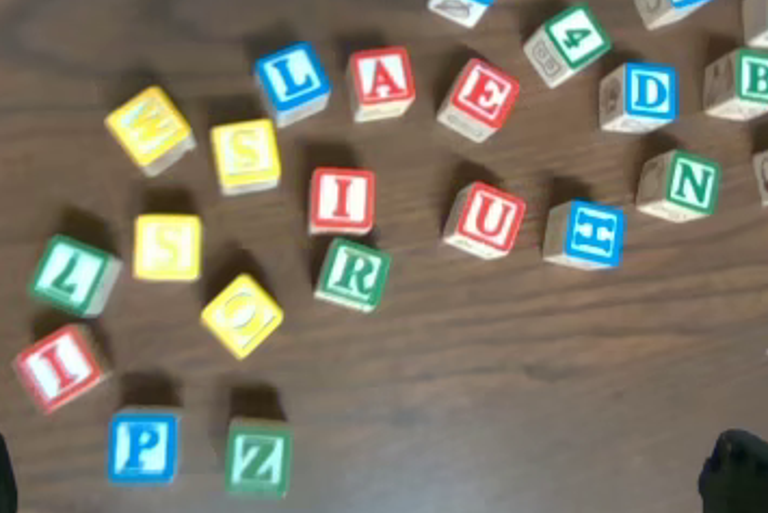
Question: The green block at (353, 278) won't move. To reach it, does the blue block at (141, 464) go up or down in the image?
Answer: Up

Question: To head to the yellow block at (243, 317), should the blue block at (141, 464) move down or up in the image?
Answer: Up

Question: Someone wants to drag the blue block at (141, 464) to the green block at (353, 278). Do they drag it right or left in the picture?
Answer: Right

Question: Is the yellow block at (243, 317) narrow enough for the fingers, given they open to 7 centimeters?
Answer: Yes

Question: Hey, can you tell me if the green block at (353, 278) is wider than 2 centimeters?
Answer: Yes

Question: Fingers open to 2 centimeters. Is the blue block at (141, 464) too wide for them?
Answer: Yes

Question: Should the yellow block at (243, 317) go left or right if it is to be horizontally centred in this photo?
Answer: Right

